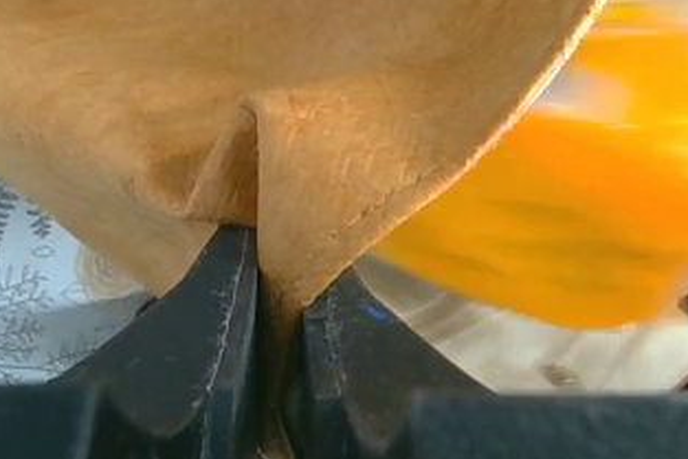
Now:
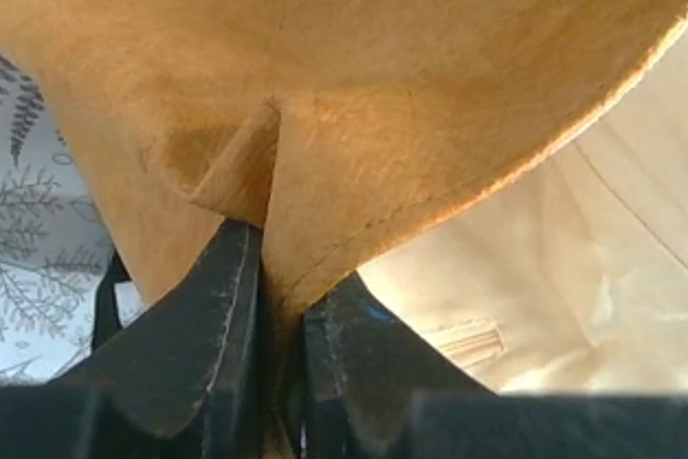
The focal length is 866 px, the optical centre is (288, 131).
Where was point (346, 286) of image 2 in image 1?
on the gripper
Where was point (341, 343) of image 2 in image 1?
on the gripper
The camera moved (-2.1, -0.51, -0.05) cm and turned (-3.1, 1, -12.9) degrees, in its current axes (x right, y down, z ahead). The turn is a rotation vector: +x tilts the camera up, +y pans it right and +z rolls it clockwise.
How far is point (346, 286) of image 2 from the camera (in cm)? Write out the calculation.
Same point in image 1: it moves with the camera, so can't triangulate
Depth ≈ 10.7 cm
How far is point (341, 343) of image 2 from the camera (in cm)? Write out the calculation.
Same point in image 1: it moves with the camera, so can't triangulate
Depth ≈ 8.9 cm
